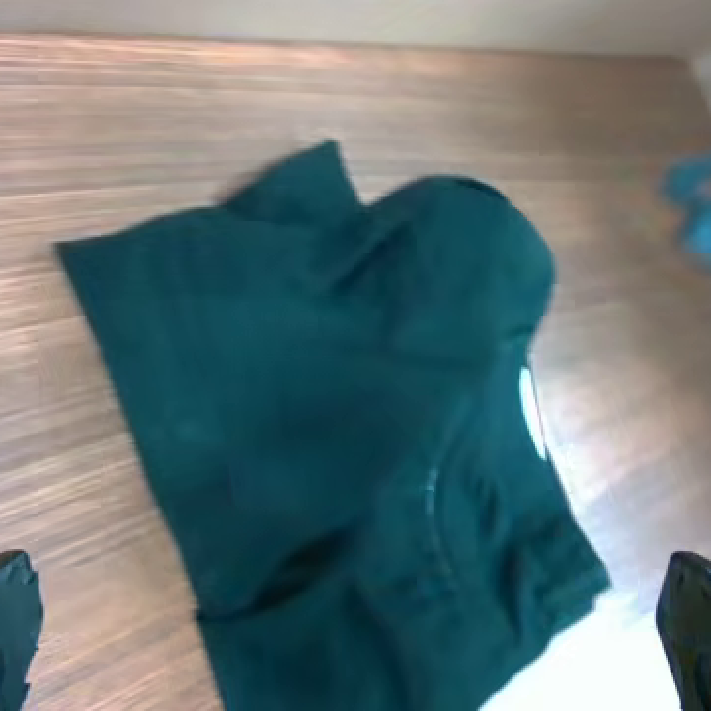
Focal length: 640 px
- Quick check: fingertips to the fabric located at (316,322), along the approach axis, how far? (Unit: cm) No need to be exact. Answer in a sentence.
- Along where the gripper points, the separation between its tips and the fabric located at (316,322) is 26cm.
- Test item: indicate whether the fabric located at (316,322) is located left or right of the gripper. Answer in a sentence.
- The fabric located at (316,322) is positioned to the gripper's left.
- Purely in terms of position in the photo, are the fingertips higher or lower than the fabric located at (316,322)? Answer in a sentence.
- The fingertips are lower in the photo.
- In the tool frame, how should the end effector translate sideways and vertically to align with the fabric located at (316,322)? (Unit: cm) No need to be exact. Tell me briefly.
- Go 2cm left and 7cm down.
